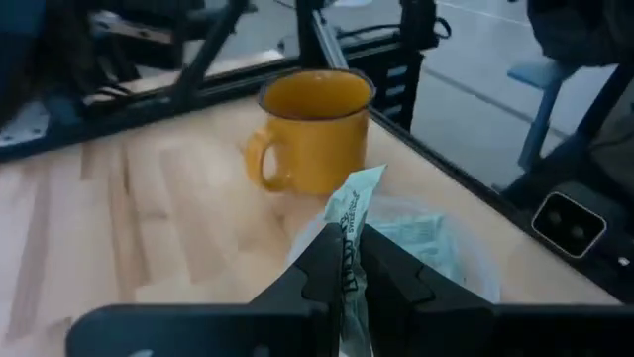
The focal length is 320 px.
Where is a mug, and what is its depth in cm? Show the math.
Position in the image: (315, 100)
Opposite edges: (299, 192), (317, 70)
Size in the image = √((317 − 299)² + (192 − 70)²) = 123 px
Real size ≈ 13.0 cm
Depth = focal length × real size / size in the image = 320 × 13.0 / 123 = 33.8 cm
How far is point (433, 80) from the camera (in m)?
2.228
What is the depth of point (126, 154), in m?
0.400
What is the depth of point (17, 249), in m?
0.293
